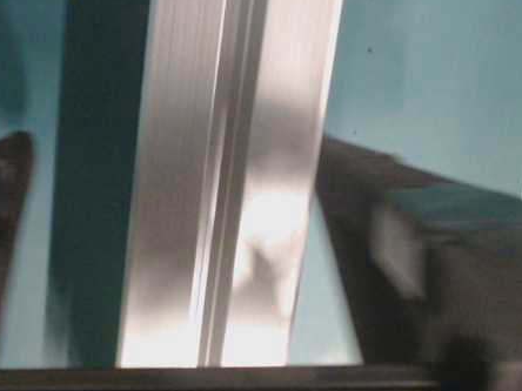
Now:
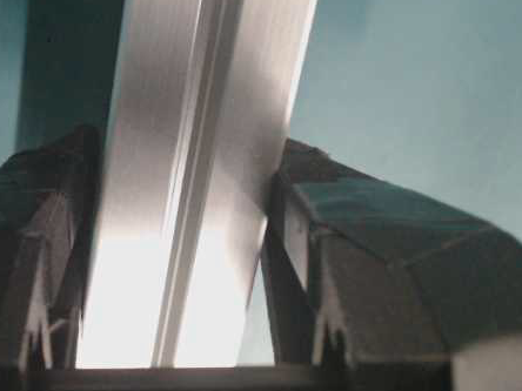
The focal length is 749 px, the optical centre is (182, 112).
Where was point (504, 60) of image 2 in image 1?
out of view
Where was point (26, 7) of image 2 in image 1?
[331, 104]
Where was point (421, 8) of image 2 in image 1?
out of view
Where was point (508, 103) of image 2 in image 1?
out of view
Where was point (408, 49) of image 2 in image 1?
out of view
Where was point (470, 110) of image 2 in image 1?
out of view
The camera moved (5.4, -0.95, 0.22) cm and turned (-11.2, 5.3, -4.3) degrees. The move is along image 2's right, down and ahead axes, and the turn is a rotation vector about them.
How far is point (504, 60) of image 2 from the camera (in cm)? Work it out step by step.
Match in image 1: out of view, so can't triangulate
Estimated depth ≈ 17.6 cm
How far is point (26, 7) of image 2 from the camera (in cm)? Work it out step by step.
Match in image 1: (331, 104)
Lens distortion: small
Without the rotation = (331, 104) rotated by (11.2, -5.3, 4.3) degrees = (268, -35)
Disparity in x = 268 − 26 = 242 px
Pixels from centre = 268 − 182 = 86 px
Depth = (focal length × move right − pixels from centre × move ahead) ÷ disparity = (749 × 5.4 − 86 × 0.22) ÷ 242 = (4044.6 − 18.92) ÷ 242 = 4025.68 ÷ 242 = 16.6 cm
